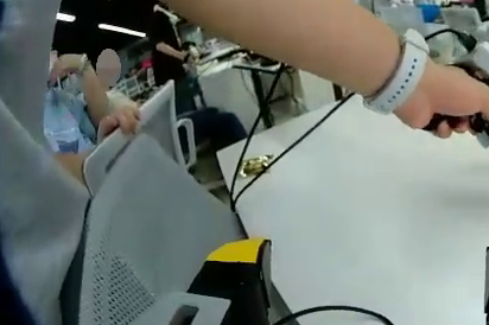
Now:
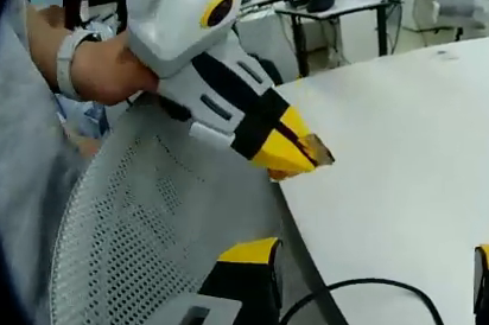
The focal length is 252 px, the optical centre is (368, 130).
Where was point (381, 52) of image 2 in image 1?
[337, 96]
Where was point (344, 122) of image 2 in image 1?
[301, 170]
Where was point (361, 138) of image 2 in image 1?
[317, 183]
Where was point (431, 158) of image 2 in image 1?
[382, 194]
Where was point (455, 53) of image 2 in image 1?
hidden
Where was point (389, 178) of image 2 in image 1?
[344, 217]
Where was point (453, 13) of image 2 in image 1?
hidden
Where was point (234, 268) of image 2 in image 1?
on the gripper
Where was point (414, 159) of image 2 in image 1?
[366, 197]
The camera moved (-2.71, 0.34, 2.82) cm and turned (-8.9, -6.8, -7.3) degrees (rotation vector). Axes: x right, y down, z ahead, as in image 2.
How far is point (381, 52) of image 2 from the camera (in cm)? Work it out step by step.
Match in image 1: (337, 96)
Lens distortion: small
Without the rotation = (337, 96) rotated by (8.9, 6.8, 7.3) degrees = (374, 53)
Parallax in x = 374 − 381 = -7 px, too small to triangulate
Estimated depth ≈ 91.6 cm
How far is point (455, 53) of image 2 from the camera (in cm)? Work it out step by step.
Match in image 1: hidden, so can't triangulate
Estimated depth ≈ 61.5 cm
